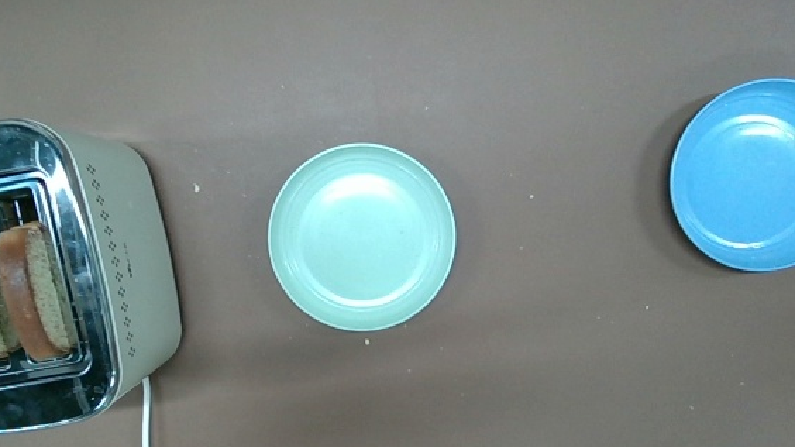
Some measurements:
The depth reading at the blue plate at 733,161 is 57.4 cm.
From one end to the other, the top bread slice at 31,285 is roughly 10.1 cm.
